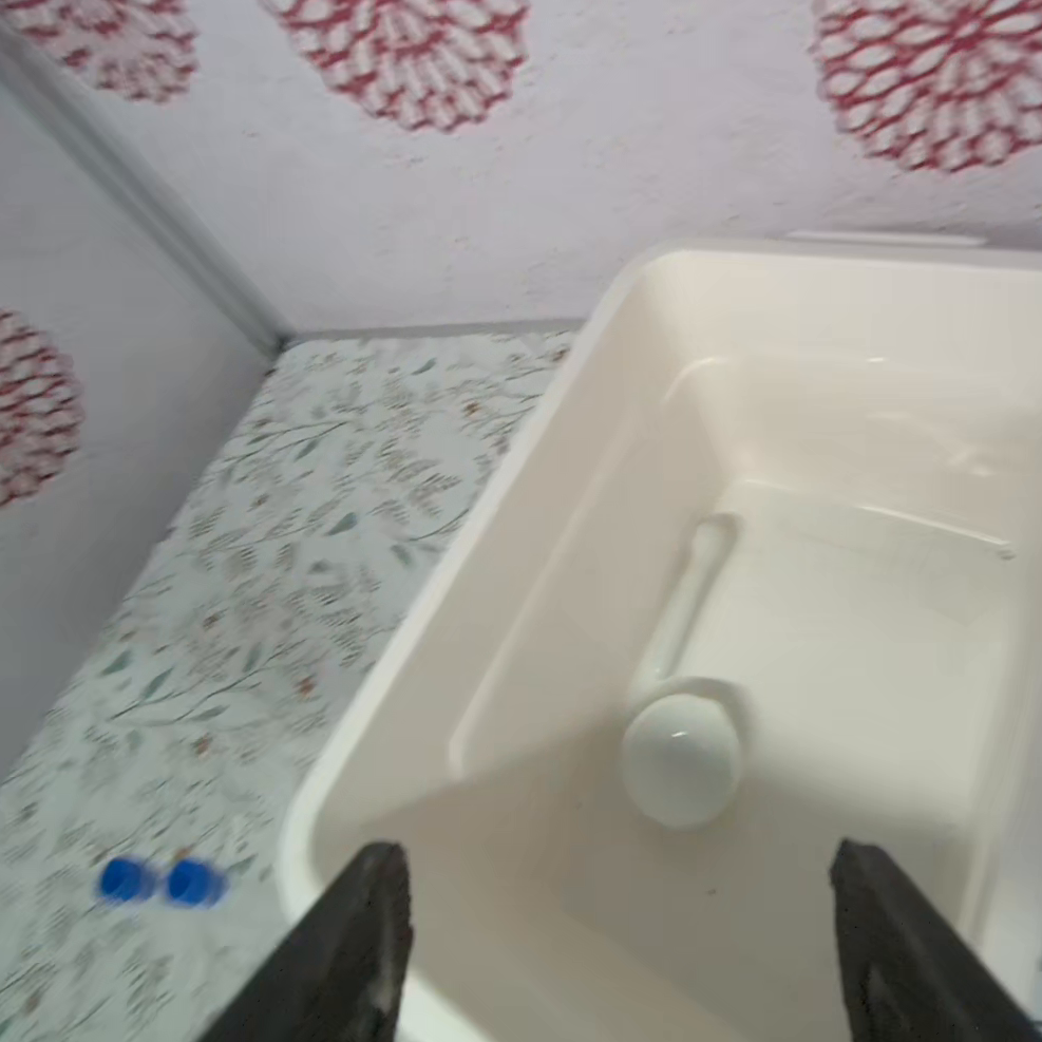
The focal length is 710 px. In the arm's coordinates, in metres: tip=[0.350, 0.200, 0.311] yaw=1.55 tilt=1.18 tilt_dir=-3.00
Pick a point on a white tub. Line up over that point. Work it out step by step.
White tub: at (900, 403)
Spot straight below the gripper: (860, 1028)
Gap right in the picture ≈ 0.081 m
Gap up in the picture ≈ 0.237 m
Picture right, in the arm's axes = (cos(yaw), sin(yaw)) = (cos(1.55), sin(1.55)) = (0.021, 1.000)
Picture up, in the arm's axes = (-sin(yaw), cos(yaw)) = (-1.000, 0.021)
Move = gap right · picture right + gap up · picture up = 0.081 · (0.021, 1.000) + 0.237 · (-1.000, 0.021) = (-0.235, 0.086) m
Goal = tip + move = (0.350, 0.200) + (-0.235, 0.086) = (0.115, 0.286) m
Length of the move = √((-0.235)² + 0.086²) = 0.250 m
Lined up before the move (within 0.02 m)? 0.250 ≥ 0.02, so no
